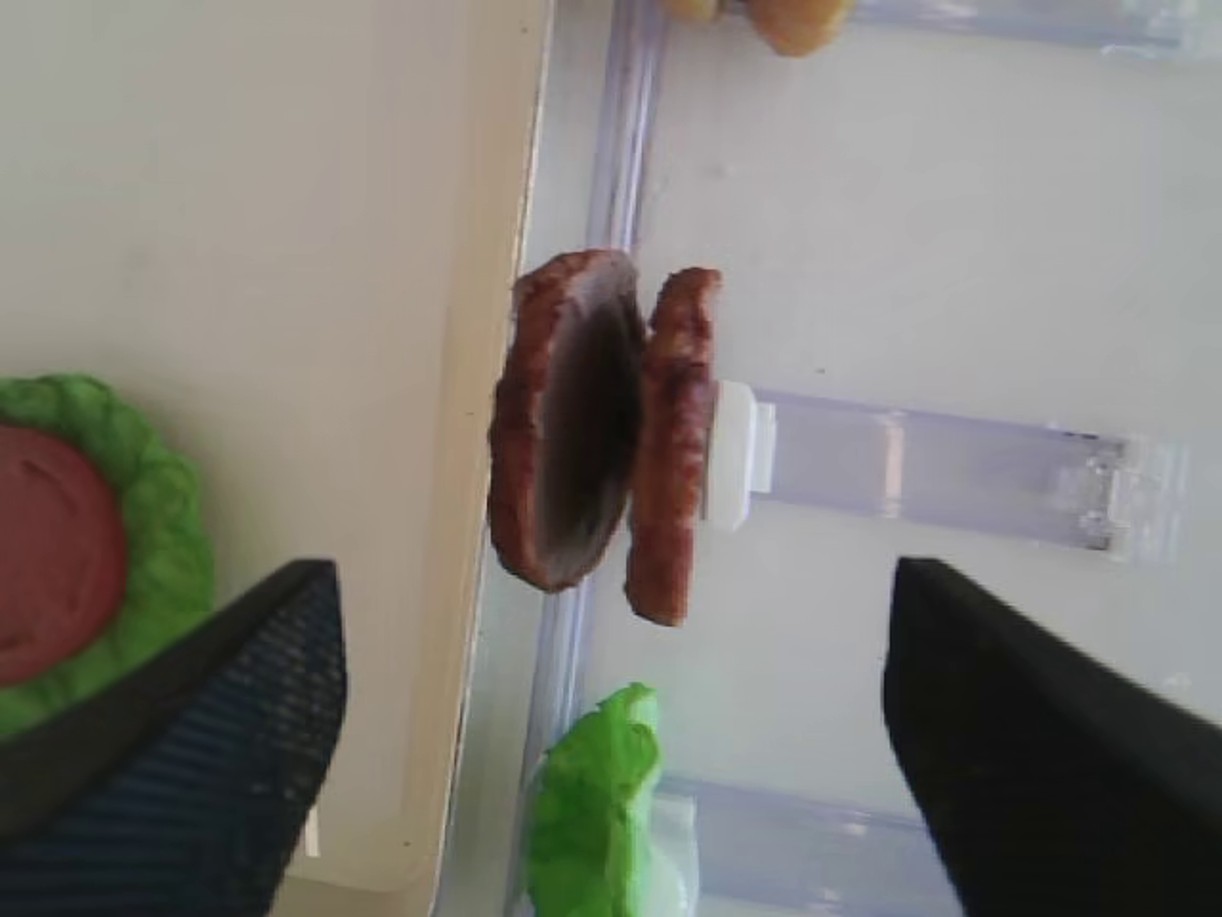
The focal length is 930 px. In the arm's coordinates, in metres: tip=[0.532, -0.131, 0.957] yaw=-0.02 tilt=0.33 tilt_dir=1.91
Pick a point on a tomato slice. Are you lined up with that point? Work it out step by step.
Tomato slice: pixel (62, 524)
Where the gripper would land: (654, 520)
Gap right in the image ≈ -0.181 m
Gap up in the image ≈ -0.016 m
Image right, in the arm's axes = (cos(yaw), sin(yaw)) = (cos(-0.02), sin(-0.02)) = (1.000, -0.020)
Image up, in the arm's axes = (-sin(yaw), cos(yaw)) = (0.020, 1.000)
Move = gap right * image right + gap up * image up = -0.181 * (1.000, -0.020) + (-0.016) * (0.020, 1.000) = (-0.181, -0.012) m
Goal = tip + move = (0.532, -0.131) + (-0.181, -0.012) = (0.351, -0.143) m
Length of the move = sqrt((-0.181)^2 + (-0.012)^2) = 0.181 m
Lined up (within 0.02 m)? 0.181 >= 0.02, so no
